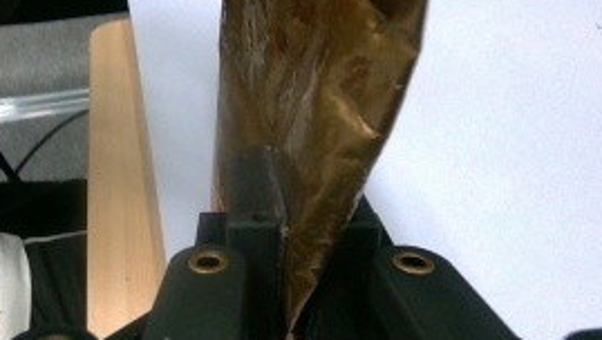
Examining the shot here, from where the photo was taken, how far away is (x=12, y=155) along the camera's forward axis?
120.1 cm

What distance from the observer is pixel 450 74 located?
431 millimetres

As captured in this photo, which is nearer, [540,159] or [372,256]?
[372,256]

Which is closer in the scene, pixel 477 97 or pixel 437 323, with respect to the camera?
pixel 437 323

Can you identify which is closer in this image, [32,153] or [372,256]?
[372,256]

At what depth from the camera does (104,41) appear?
0.483 m

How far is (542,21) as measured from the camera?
0.487 metres

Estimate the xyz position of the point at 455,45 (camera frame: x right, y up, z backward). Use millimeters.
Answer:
(136, 112, -458)

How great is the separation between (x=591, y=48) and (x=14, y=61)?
1519mm

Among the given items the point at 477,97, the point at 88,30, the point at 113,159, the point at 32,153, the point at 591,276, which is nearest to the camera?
the point at 591,276

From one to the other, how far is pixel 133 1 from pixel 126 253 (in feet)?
0.990

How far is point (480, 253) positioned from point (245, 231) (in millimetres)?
268

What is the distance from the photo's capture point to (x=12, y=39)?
1.500 m

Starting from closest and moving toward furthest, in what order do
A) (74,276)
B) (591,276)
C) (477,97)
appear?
(591,276), (74,276), (477,97)

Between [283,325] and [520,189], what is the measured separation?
0.306 meters

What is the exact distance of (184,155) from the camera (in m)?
0.357

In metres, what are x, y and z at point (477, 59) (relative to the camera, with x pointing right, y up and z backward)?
(0.151, 0.096, -0.446)

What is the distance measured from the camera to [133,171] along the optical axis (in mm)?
368

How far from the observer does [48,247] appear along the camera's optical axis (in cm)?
36.8

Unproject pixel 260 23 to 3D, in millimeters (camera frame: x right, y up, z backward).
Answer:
(-8, 27, -88)

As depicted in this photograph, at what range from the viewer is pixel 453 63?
17.32 inches

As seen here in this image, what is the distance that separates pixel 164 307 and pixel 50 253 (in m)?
0.353

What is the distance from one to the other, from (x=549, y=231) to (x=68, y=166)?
3.768 feet
